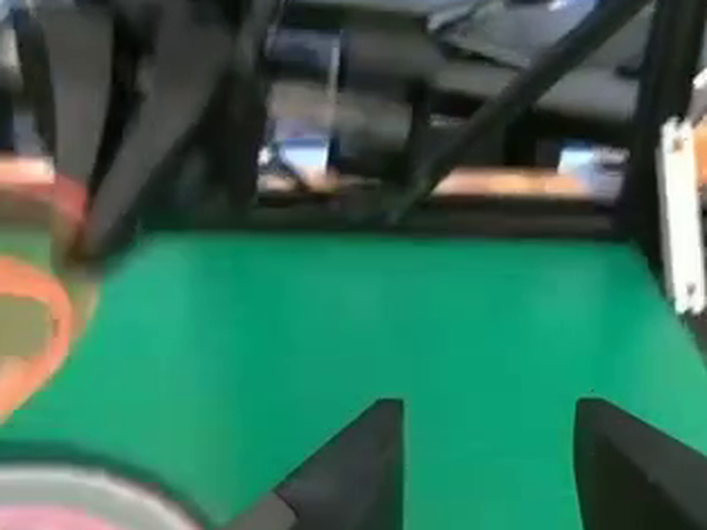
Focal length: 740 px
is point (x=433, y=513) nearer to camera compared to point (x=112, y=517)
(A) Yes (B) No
B
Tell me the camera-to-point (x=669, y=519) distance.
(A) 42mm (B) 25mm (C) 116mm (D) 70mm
D
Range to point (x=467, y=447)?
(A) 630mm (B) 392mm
B
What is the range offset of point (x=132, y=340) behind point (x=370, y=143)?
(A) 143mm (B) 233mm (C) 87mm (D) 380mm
B
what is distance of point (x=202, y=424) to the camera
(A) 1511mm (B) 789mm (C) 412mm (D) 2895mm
C
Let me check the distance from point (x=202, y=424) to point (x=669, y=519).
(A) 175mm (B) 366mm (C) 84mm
B
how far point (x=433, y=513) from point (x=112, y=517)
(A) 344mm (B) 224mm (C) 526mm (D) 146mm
D
